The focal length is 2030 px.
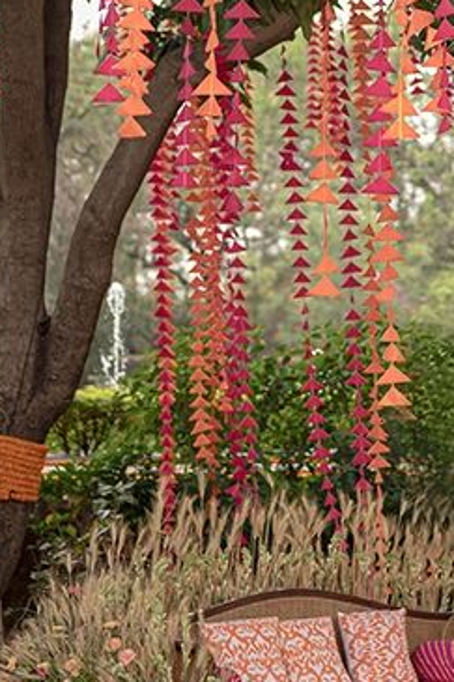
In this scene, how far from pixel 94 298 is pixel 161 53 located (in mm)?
1029

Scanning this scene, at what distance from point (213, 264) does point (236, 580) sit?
120 cm

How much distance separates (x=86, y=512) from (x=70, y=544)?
0.31 m

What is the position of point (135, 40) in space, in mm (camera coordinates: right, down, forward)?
(-203, -666, 4474)

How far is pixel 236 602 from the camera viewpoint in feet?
21.7

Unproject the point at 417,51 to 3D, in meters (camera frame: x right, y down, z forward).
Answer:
(0.70, -1.06, 7.39)

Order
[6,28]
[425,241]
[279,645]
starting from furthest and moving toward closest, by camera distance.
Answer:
[425,241] > [6,28] > [279,645]

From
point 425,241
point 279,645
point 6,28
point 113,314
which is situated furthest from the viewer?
point 425,241

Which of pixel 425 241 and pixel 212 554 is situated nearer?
pixel 212 554

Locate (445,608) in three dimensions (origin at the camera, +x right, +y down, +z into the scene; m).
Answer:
(0.78, 0.95, 7.24)

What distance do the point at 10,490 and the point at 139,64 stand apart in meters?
3.85

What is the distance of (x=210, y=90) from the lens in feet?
15.6

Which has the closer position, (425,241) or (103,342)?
(103,342)

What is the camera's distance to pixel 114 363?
22001 mm

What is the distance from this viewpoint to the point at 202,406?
7.91 metres

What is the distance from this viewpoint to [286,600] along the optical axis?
6776 millimetres

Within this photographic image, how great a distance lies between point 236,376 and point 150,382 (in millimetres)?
2304

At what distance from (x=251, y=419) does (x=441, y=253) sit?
67.2 feet

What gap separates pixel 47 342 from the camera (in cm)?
821

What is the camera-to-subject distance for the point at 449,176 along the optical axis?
91.1 ft

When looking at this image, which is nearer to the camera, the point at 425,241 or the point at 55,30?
the point at 55,30

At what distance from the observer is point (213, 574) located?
6781 millimetres

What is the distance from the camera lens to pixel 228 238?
7291 mm
